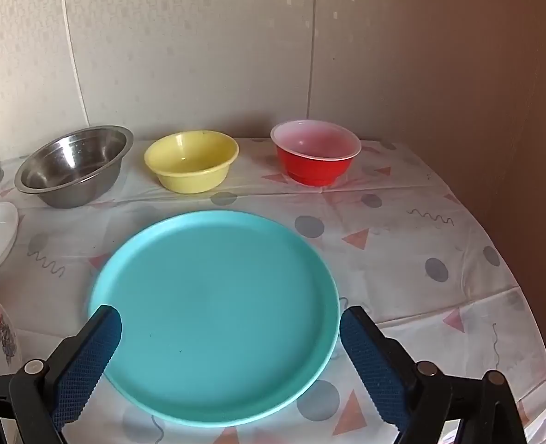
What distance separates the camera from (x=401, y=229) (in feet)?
0.999

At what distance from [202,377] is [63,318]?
135 mm

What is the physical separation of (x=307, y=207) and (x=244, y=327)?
161 mm

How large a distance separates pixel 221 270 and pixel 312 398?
134 millimetres

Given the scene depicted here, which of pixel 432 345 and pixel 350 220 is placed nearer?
pixel 432 345

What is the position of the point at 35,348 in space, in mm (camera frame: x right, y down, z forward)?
(-193, 108, 157)

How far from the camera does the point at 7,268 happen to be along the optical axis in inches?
8.20

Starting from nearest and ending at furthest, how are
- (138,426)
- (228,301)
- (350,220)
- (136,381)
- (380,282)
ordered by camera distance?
(138,426)
(136,381)
(228,301)
(380,282)
(350,220)

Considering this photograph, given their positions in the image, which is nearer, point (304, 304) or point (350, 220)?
point (304, 304)

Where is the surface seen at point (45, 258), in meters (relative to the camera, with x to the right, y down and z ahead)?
(-0.240, 0.039, 0.229)

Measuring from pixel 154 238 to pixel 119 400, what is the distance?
0.160 metres

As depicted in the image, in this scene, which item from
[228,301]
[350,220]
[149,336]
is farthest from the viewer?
[350,220]

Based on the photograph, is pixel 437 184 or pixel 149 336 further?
pixel 437 184

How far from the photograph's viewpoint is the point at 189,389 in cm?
16.5

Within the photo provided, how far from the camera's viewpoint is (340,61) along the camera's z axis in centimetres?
43.0

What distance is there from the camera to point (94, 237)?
26.0 cm

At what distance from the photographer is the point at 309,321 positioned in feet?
0.707

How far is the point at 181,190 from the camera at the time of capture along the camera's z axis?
31.7 centimetres

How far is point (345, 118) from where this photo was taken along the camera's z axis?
505mm

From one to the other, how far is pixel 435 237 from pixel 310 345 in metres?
0.208

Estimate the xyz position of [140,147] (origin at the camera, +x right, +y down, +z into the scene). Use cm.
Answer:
(-21.1, -12.2, 41.4)

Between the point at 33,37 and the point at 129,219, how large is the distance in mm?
377

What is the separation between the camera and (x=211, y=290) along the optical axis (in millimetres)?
230
